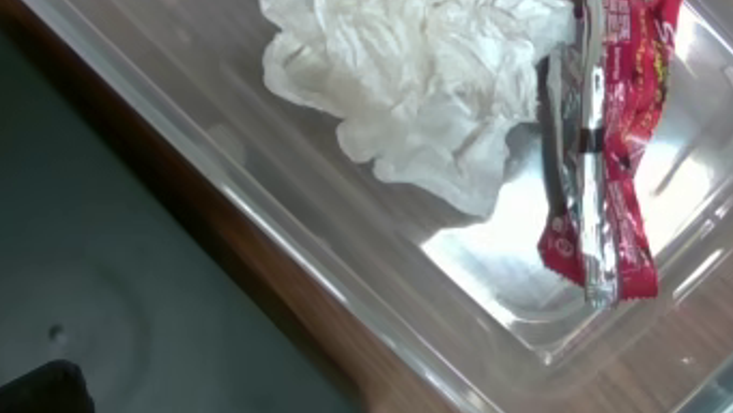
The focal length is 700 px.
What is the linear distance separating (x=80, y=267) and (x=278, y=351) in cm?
9.7

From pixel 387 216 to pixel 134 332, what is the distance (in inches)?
5.03

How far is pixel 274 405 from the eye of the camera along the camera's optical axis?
13.14 inches

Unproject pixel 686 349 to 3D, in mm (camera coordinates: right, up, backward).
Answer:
(149, -66, -317)

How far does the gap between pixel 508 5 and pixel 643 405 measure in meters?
0.197

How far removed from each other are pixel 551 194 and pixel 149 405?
20.7 centimetres

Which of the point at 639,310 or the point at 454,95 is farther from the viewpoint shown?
the point at 639,310

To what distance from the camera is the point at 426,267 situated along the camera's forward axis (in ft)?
1.043

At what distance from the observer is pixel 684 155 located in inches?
11.85

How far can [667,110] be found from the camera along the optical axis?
0.298 meters

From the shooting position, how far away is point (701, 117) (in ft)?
0.976

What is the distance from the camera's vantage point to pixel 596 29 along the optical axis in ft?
0.851

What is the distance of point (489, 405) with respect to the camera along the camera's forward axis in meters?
0.230

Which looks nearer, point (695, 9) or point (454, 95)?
point (454, 95)

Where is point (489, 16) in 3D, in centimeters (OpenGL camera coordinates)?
(4.6, 7.2, -25.6)

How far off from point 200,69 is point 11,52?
83 millimetres

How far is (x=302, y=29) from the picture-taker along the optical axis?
0.266 metres

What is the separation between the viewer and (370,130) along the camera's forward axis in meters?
0.266

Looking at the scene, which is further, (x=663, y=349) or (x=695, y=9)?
(x=663, y=349)

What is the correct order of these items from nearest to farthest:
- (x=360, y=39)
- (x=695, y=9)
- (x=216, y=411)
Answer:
1. (x=360, y=39)
2. (x=695, y=9)
3. (x=216, y=411)

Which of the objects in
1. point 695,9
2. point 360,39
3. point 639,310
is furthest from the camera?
point 639,310

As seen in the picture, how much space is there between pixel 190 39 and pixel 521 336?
0.199 meters

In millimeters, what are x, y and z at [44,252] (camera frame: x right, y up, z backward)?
(-144, -20, -330)
